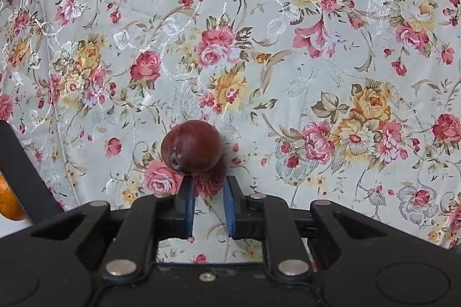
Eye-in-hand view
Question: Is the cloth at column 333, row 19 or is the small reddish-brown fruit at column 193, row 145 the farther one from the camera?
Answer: the cloth

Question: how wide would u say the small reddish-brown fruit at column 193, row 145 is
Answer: approximately 29 mm

